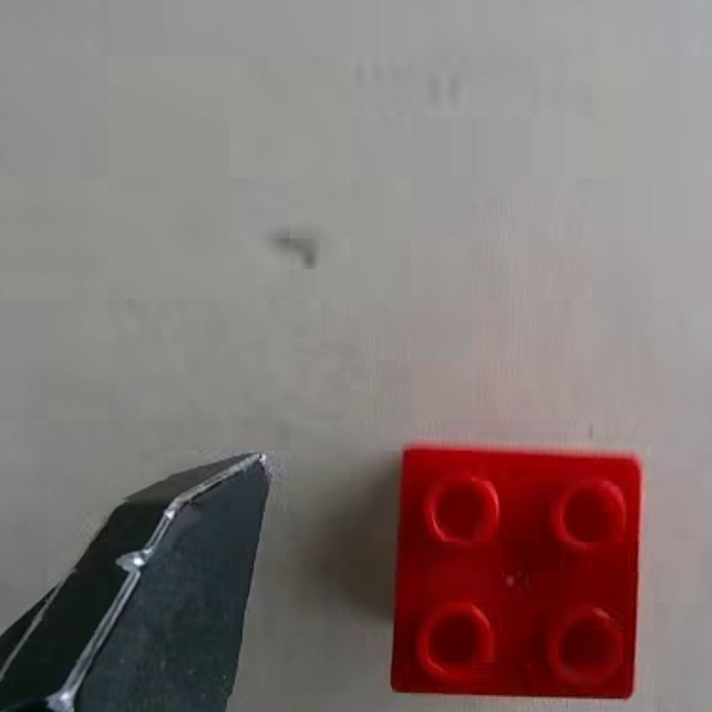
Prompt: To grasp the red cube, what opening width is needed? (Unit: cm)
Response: 3.0 centimetres

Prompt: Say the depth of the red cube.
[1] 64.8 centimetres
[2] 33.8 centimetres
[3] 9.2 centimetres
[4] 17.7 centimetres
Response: [3] 9.2 centimetres

